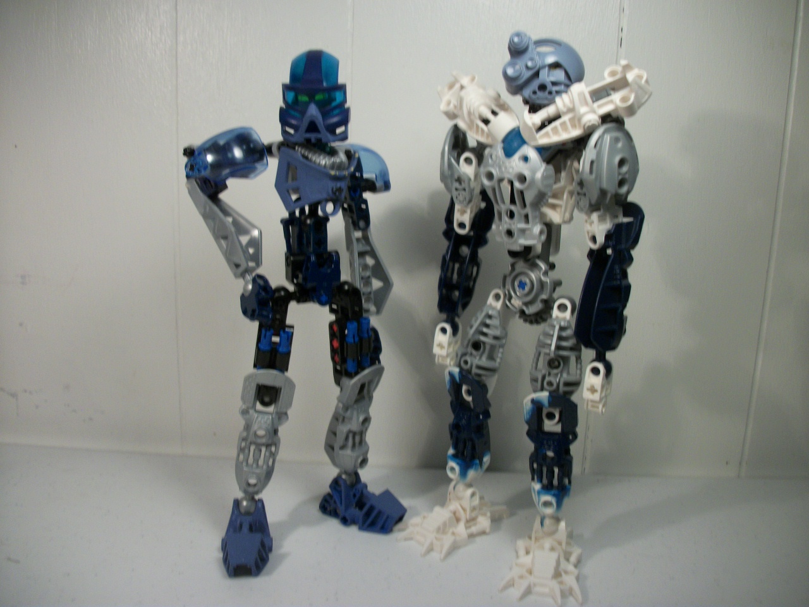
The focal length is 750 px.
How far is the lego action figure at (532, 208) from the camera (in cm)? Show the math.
Edge pixels: (554, 39), (504, 589)
Physical size ≈ 27.5 cm
Apparent size = sqrt((554 - 504)^2 + (589 - 39)^2) = 552 px
Distance from the camera = focal length * physical size / apparent size = 750 * 27.5 / 552 = 37.4 cm
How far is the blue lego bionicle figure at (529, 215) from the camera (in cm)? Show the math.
Edge pixels: (554, 39), (504, 588)
Physical size ≈ 27.4 cm
Apparent size = sqrt((554 - 504)^2 + (588 - 39)^2) = 551 px
Distance from the camera = focal length * physical size / apparent size = 750 * 27.4 / 551 = 37.3 cm
